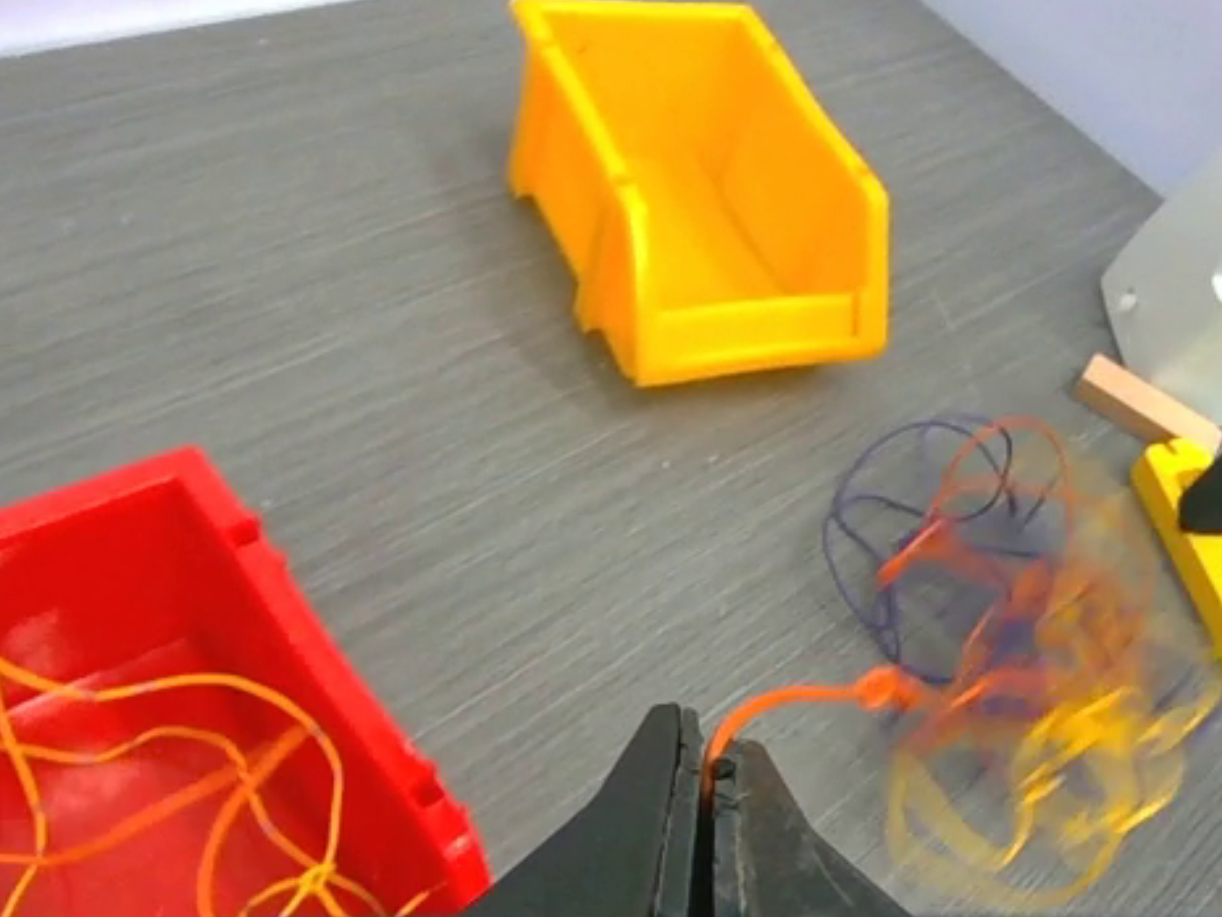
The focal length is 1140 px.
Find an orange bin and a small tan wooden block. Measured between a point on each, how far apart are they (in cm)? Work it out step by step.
Orange bin: pixel (702, 190), depth ≈ 57.0 cm
Small tan wooden block: pixel (1112, 390), depth ≈ 56.0 cm
Gap across the image ≈ 22.7 cm
Depth gap = 57.0 - 56.0 = 1.0 cm
Straight-line distance = sqrt(gap across the image^2 + depth gap^2) = sqrt(22.7^2 + 1.0^2) = 22.7 cm
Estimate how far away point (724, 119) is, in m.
0.554
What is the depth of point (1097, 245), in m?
0.656
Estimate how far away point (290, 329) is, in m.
0.446
